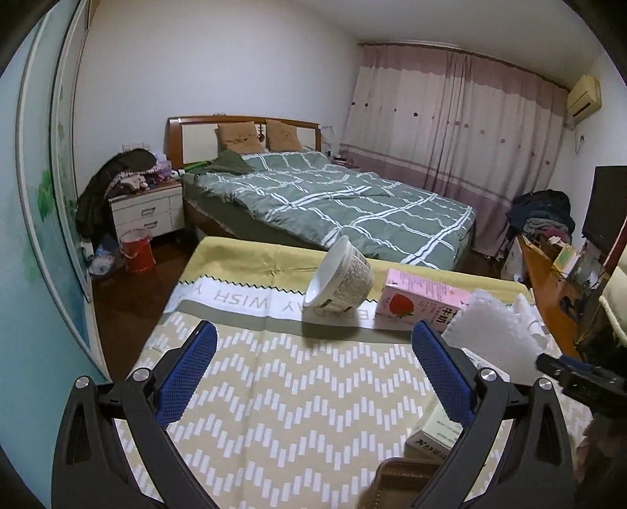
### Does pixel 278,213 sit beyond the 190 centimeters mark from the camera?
no

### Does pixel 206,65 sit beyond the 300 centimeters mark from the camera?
no

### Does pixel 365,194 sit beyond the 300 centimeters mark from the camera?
no

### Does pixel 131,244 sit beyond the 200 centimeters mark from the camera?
no

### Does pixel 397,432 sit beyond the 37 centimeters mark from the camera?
no

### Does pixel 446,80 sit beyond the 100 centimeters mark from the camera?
yes

